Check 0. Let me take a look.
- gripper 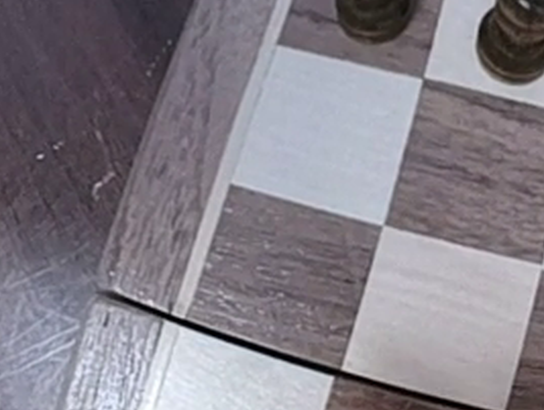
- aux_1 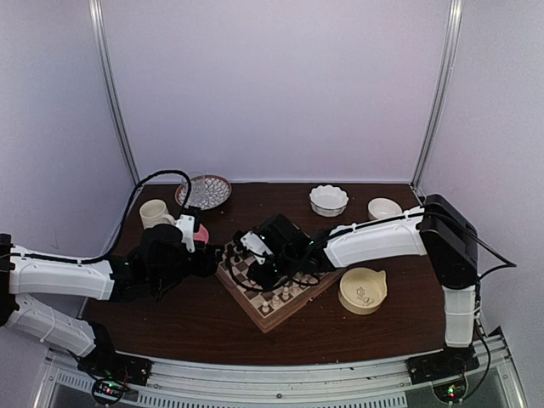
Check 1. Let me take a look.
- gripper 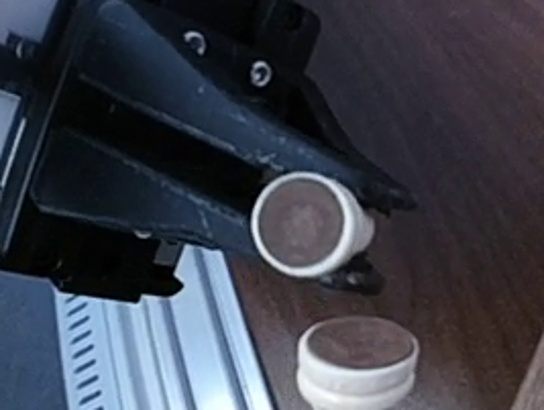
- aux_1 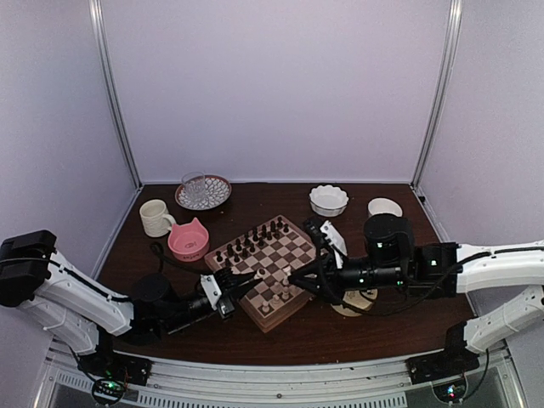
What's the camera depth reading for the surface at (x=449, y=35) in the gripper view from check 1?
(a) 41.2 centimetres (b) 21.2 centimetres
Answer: a
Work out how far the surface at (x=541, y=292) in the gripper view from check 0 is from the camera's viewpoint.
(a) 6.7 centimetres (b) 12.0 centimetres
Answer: b
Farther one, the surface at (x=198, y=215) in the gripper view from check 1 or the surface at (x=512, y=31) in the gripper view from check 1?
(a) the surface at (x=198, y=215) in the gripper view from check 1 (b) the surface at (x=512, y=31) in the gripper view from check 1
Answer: b
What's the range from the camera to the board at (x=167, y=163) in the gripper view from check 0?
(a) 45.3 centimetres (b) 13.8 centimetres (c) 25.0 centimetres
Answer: b
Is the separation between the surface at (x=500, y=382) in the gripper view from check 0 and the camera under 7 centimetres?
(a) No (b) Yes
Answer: a
